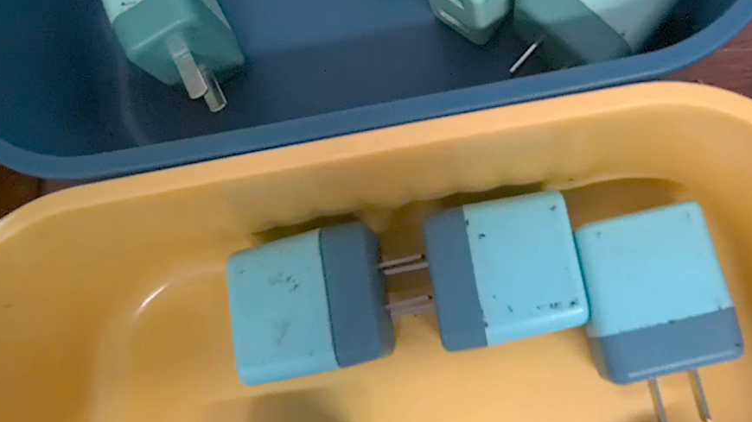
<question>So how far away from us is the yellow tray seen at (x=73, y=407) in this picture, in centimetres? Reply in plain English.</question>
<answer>The camera sees the yellow tray seen at (x=73, y=407) at a depth of 19 centimetres.</answer>
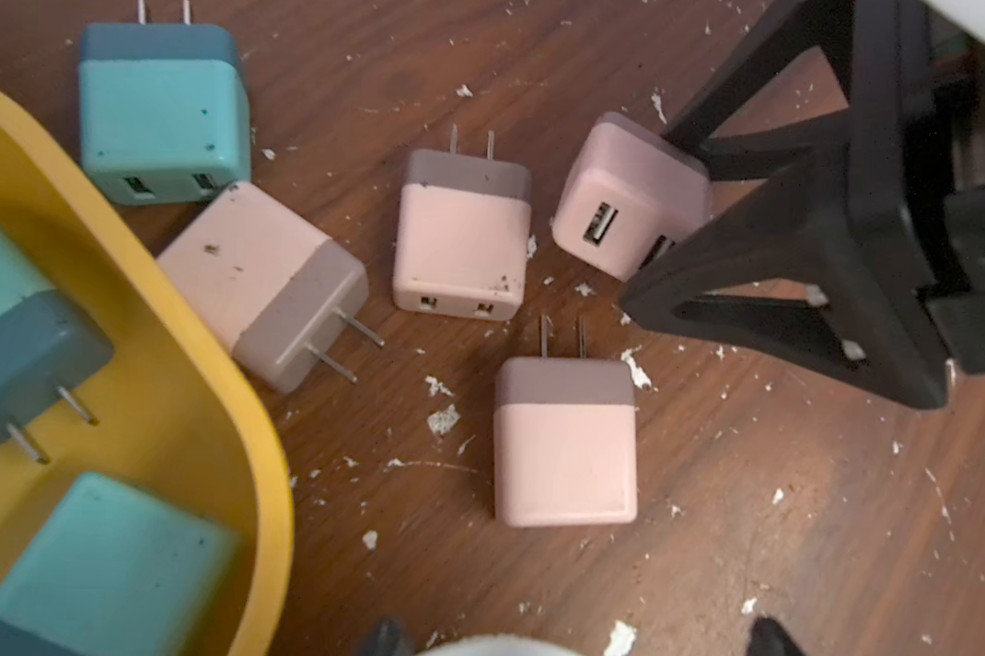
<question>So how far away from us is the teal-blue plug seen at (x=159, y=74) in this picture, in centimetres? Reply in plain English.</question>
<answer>The camera sees the teal-blue plug seen at (x=159, y=74) at a depth of 18 centimetres.</answer>
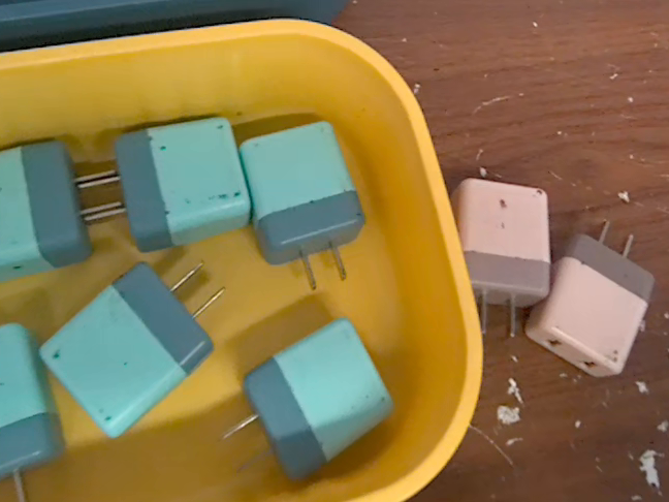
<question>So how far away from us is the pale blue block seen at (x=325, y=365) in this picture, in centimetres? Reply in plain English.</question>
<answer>The camera sees the pale blue block seen at (x=325, y=365) at a depth of 26 centimetres.</answer>
